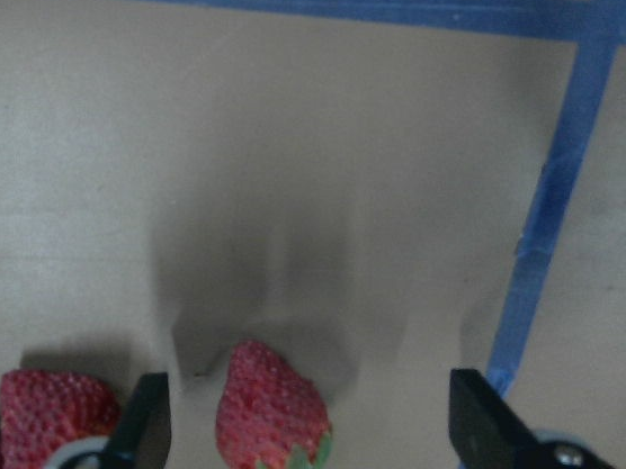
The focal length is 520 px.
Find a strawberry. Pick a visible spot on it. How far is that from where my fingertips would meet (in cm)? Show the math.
Where the fingertips would meet: at (307, 388), depth ~ 16.0 cm
Strawberry: at (271, 418), depth ~ 13.4 cm
Forward = object depth - fingertip depth = 13.4 - 16.0 = -2.6 cm
Right of the fingertips ~ -1.1 cm
Down from the fingertips ~ -0.2 cm
Distance = sqrt(forward**2 + right**2 + down**2) = sqrt((-2.6)**2 + (-1.1)**2 + (-0.2)**2) = 2.8 cm
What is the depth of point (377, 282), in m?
0.15
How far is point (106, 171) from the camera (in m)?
0.14
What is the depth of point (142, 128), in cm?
13.2
